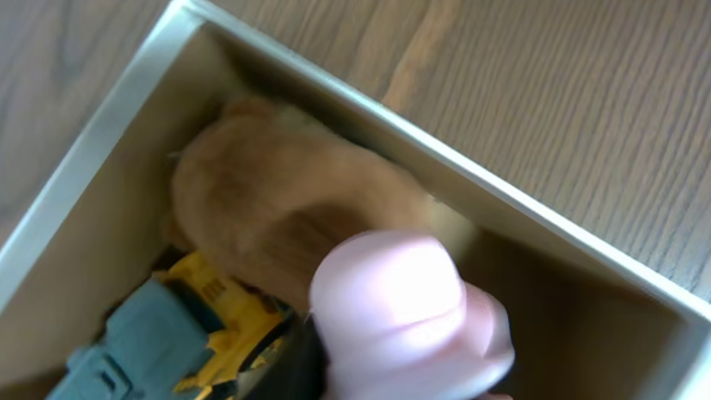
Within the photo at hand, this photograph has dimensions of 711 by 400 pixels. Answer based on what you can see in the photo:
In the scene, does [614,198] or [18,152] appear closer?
[614,198]

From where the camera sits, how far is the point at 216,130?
144 millimetres

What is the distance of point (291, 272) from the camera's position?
0.129 meters

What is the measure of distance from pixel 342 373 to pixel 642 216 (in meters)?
0.184

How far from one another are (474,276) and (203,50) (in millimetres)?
160

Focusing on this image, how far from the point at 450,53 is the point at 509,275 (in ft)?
0.414

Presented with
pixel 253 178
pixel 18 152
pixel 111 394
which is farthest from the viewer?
pixel 18 152

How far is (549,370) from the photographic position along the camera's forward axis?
177 mm

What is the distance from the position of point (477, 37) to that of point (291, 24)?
115 mm

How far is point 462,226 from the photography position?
0.203 meters

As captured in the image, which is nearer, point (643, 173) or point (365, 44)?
point (643, 173)

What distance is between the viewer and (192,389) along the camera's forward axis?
6.21 inches

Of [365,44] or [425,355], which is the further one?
[365,44]

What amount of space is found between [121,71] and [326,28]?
0.496 ft

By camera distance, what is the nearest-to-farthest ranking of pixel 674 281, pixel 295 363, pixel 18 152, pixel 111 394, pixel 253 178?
pixel 295 363, pixel 253 178, pixel 111 394, pixel 674 281, pixel 18 152

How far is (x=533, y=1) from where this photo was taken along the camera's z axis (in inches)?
8.42

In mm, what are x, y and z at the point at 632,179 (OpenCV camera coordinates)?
(137, -10, 190)

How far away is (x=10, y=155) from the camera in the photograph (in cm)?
27.9

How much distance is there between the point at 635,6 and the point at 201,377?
10.94 inches

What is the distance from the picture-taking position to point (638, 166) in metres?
0.190

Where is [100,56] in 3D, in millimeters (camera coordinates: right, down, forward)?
(-184, -103, 276)

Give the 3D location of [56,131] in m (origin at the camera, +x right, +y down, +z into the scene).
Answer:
(-0.214, -0.049, 0.273)

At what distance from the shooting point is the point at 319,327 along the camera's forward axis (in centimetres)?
7.9
